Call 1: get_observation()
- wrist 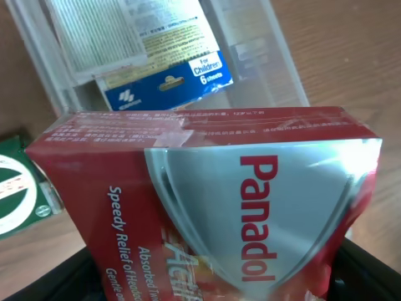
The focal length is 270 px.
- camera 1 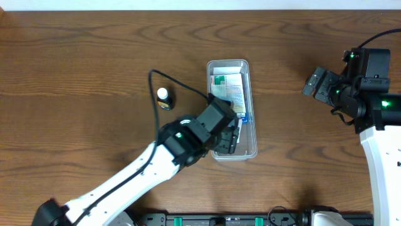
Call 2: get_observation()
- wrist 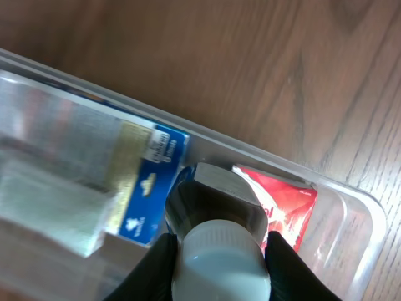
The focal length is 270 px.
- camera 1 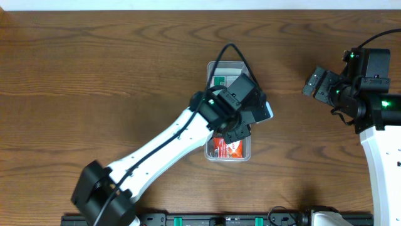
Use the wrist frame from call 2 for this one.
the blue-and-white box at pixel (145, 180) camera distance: 8.9 inches.
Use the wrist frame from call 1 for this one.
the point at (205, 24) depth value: 8.9 inches.
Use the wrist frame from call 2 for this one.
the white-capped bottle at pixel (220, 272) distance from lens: 2.9 inches.
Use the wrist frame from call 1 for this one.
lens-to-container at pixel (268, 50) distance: 10.8 inches.
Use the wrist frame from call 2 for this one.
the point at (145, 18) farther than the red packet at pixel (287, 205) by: 1.8 inches.
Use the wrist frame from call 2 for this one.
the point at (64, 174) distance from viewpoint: 8.7 inches.
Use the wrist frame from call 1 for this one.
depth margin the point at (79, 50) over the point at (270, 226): 4.4 inches.
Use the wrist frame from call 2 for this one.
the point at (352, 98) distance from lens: 9.4 inches.
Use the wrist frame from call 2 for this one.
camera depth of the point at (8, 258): 7.5 inches.
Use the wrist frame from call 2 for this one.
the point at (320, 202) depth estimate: 9.6 inches.
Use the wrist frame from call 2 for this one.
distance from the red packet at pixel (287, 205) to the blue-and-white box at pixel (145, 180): 4.6 inches.
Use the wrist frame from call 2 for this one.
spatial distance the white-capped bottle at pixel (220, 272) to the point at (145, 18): 9.8 inches.
